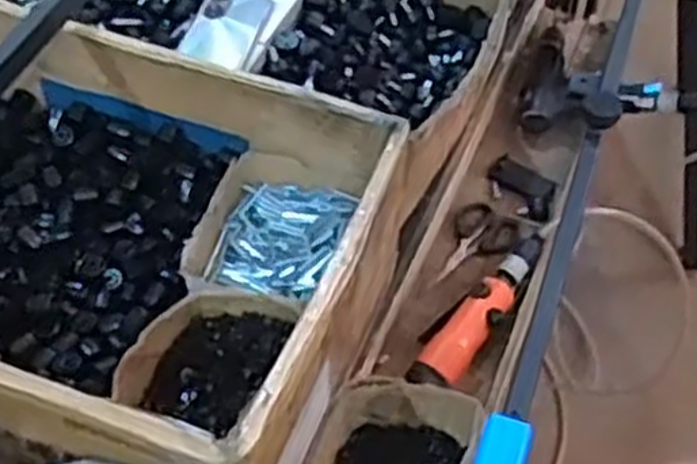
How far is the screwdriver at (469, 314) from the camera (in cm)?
96.5
